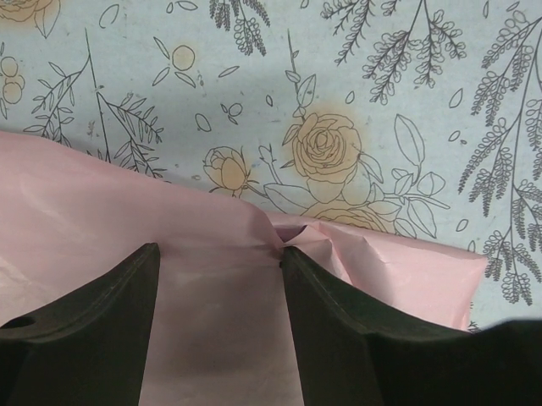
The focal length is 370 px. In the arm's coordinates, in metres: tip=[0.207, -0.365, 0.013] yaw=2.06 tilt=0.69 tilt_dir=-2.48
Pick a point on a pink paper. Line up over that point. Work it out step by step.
Pink paper: at (6, 217)
Going straight down, the gripper lands at: (223, 252)
Error right in the picture ≈ -0.090 m
Error up in the picture ≈ 0.014 m
Picture right, in the arm's axes = (cos(yaw), sin(yaw)) = (cos(2.06), sin(2.06)) = (-0.470, 0.883)
Picture up, in the arm's axes = (-sin(yaw), cos(yaw)) = (-0.883, -0.470)
Move = error right × picture right + error up × picture up = -0.090 × (-0.470, 0.883) + 0.014 × (-0.883, -0.470) = (0.030, -0.086) m
Target = tip + move = (0.207, -0.365) + (0.030, -0.086) = (0.237, -0.451) m
Distance to move = √(0.030² + (-0.086)²) = 0.091 m
Lined up before moving (within 0.02 m)? 0.091 ≥ 0.02, so no
